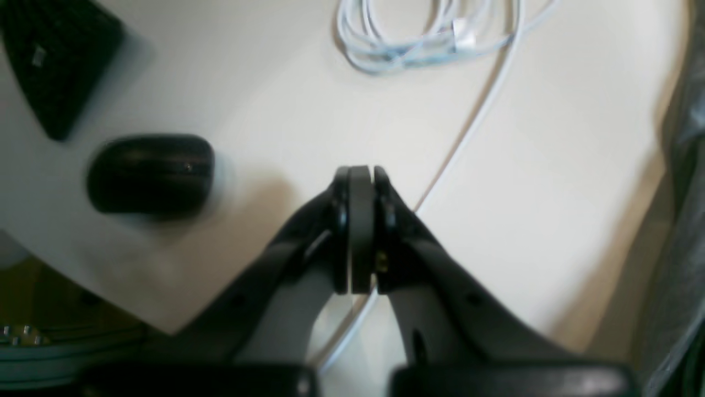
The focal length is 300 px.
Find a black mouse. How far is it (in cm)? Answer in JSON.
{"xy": [150, 173], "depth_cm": 21.8}
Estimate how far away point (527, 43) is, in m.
0.186
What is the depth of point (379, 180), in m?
0.109
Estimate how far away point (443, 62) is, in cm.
19.9
